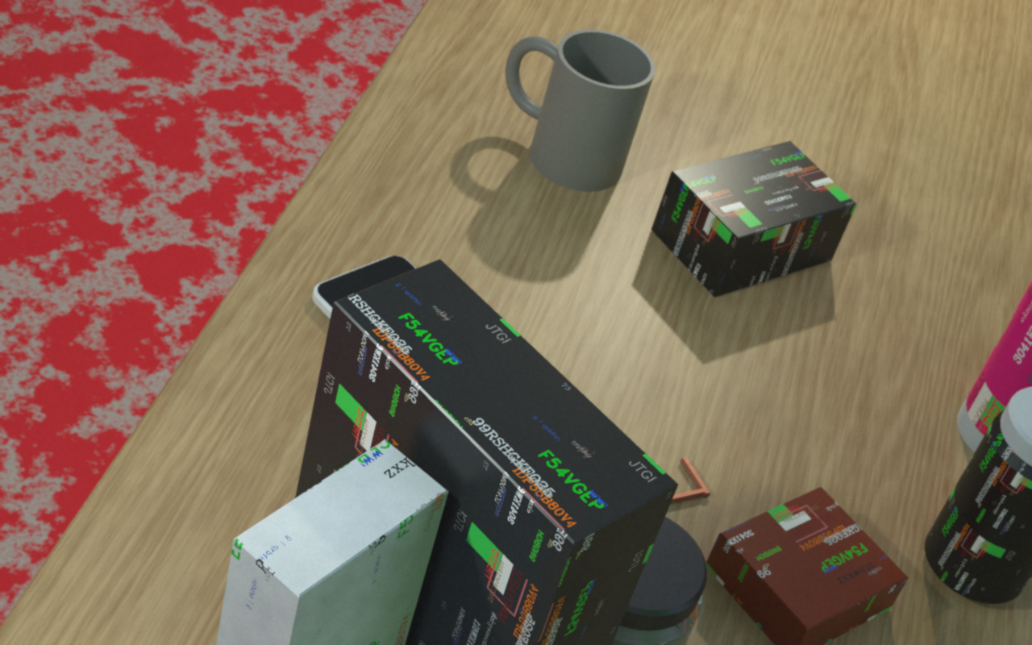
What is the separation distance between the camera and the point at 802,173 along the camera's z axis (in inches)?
45.62

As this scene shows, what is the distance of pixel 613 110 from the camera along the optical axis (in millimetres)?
1134

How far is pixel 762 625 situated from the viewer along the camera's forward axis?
3.041 ft

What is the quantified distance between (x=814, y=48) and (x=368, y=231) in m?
0.464

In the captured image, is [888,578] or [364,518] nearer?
[364,518]

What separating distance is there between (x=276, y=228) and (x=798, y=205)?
13.32 inches

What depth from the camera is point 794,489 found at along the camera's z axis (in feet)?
3.324

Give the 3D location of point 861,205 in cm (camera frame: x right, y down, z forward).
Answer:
(24.7, -8.4, 123.8)

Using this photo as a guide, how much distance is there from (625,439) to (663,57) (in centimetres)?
65.5

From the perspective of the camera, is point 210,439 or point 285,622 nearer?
point 285,622

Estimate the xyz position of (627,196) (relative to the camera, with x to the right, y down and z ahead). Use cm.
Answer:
(7.7, -8.7, 118.6)

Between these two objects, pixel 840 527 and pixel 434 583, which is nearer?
pixel 434 583

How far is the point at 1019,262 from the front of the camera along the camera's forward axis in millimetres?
1228

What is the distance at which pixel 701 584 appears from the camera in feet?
2.630

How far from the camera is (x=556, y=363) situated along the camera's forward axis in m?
1.048

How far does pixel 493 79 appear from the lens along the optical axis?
4.114 ft

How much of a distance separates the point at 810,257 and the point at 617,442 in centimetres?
47.7

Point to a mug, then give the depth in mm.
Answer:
(583, 107), 1135 mm
